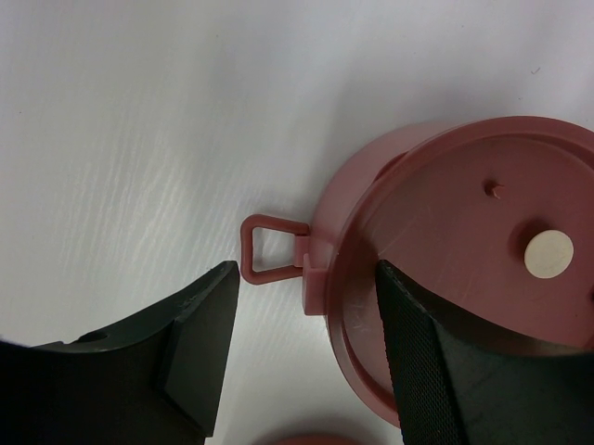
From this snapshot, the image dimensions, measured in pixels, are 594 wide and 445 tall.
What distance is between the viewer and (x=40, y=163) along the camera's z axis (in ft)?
0.604

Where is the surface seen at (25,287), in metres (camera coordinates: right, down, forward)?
(-0.153, 0.036, 0.198)

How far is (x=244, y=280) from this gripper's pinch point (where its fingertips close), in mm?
65

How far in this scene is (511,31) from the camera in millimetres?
193

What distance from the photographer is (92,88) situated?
17.8cm

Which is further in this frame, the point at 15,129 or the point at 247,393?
the point at 247,393

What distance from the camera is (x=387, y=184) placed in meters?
0.134

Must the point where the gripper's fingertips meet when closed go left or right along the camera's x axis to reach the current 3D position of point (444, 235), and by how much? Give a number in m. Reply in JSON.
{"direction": "right", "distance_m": 0.058}

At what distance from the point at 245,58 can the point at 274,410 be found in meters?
0.211

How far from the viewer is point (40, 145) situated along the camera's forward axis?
0.182m

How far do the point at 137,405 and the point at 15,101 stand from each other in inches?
7.19

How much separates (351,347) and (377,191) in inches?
2.68

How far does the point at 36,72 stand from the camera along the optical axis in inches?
6.87

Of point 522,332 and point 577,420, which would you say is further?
point 522,332

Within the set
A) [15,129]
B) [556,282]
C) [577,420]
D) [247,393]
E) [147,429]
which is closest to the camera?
[577,420]

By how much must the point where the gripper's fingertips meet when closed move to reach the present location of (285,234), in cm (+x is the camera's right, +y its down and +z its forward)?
(-1.0, -1.3, 5.7)

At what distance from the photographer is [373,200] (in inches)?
5.32

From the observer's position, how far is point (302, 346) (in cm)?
22.4

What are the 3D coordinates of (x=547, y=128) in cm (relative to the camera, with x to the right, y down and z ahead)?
(9.1, -3.5, 13.3)

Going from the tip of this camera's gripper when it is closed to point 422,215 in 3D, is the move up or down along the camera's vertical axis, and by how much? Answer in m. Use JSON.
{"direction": "up", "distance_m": 0.022}

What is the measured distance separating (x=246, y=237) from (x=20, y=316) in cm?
13.5

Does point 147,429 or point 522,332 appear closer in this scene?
point 147,429

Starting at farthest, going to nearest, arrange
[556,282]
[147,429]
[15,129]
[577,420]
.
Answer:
[15,129]
[556,282]
[147,429]
[577,420]

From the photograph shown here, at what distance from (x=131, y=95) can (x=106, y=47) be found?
2.4cm

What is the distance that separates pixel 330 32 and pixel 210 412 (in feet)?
0.580

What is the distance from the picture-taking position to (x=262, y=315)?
0.709 ft

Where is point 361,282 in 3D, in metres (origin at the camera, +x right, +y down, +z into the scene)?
(0.024, 0.024, 0.148)
